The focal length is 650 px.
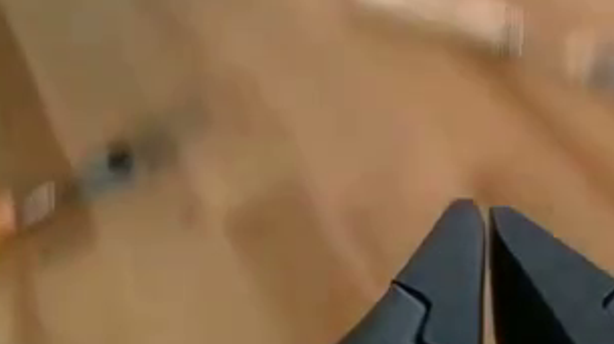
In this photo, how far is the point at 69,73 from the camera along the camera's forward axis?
1.133ft

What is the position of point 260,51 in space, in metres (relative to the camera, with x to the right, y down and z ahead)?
(-0.022, -0.060, 0.329)

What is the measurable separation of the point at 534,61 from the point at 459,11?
4.6 centimetres

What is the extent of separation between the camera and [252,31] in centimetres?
33.7

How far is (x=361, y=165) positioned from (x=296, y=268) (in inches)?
2.03

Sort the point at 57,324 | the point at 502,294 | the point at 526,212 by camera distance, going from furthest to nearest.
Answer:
the point at 57,324 > the point at 526,212 > the point at 502,294

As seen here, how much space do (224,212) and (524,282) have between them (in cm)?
22.1

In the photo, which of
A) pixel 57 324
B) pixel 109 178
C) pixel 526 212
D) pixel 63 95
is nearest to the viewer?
pixel 526 212

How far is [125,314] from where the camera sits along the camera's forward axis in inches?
10.83

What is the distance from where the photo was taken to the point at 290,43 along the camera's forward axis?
1.078ft

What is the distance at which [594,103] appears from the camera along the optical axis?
0.276 metres

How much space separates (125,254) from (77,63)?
0.113 meters

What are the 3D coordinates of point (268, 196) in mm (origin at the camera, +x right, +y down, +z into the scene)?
(-15, 10, 288)

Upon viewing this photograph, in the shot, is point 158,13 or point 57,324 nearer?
point 57,324

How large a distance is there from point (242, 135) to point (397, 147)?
71 mm

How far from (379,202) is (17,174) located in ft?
0.536

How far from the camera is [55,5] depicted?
37.3cm

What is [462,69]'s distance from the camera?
0.300m

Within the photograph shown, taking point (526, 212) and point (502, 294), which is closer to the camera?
point (502, 294)

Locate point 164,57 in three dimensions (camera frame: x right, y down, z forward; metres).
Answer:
(-0.069, -0.057, 0.339)

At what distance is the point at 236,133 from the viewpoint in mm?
307

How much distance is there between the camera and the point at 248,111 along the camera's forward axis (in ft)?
1.026

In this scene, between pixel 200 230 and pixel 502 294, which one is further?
pixel 200 230
